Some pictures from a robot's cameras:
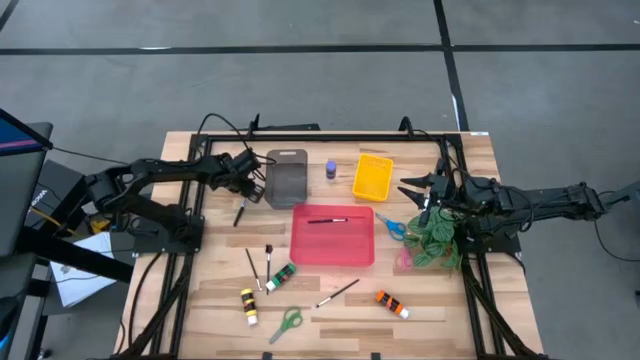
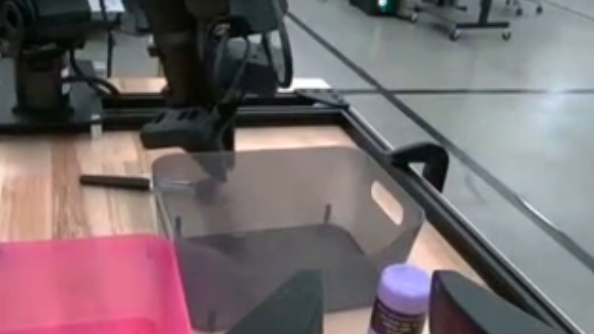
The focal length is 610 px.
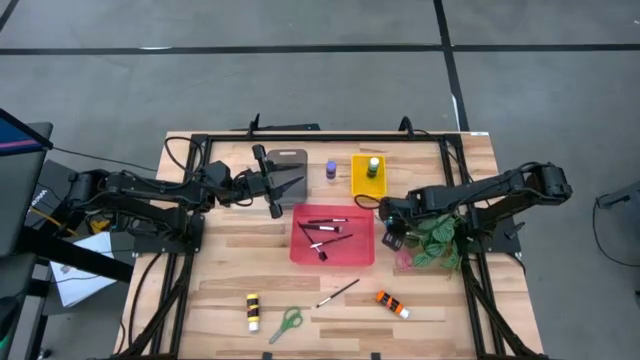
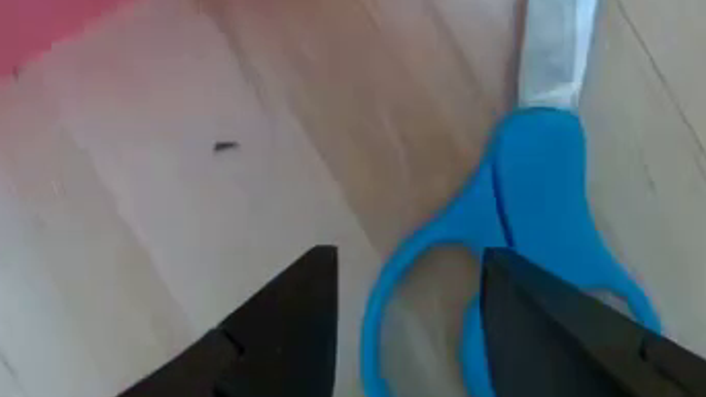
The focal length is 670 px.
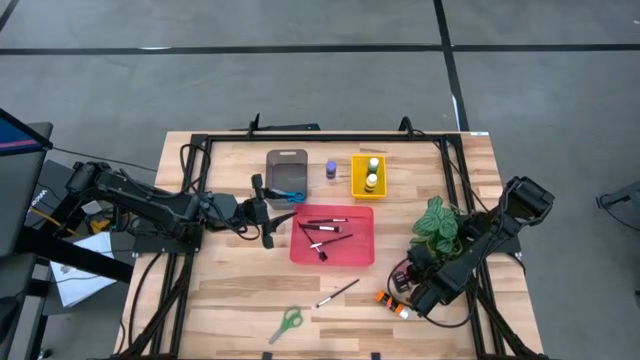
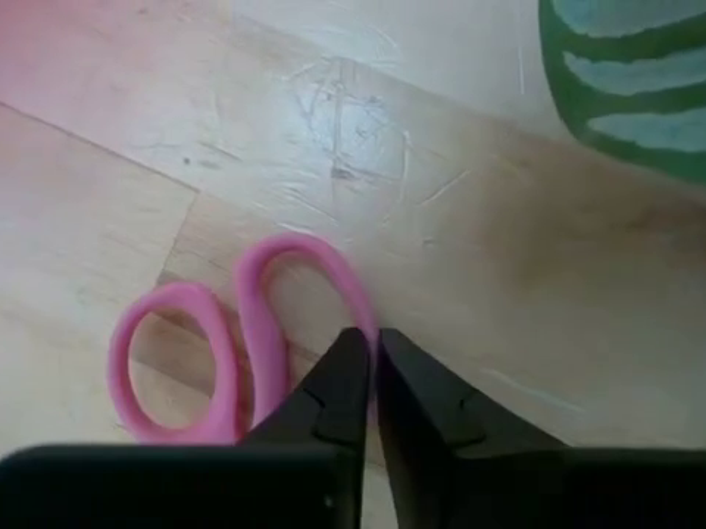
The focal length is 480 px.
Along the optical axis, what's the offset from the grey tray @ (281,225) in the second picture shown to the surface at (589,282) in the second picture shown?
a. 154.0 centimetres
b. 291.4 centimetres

a

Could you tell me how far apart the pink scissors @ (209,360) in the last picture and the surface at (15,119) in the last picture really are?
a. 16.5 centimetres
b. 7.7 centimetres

b

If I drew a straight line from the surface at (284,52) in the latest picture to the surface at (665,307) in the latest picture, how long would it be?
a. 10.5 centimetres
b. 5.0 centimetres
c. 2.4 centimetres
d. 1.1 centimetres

a

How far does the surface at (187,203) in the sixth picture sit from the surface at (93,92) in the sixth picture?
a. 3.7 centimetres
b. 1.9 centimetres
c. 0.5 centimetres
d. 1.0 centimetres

a

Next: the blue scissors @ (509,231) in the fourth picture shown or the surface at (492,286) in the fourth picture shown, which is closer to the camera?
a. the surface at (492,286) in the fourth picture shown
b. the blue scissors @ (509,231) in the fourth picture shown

a

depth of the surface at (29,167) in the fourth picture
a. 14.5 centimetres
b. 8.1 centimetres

a

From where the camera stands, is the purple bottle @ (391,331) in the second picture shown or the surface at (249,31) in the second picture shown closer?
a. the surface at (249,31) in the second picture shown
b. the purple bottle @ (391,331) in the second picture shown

b

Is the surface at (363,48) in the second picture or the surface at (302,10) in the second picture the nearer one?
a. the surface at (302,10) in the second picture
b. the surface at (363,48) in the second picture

b

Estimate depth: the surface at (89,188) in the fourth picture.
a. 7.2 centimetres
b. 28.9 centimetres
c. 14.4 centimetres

c

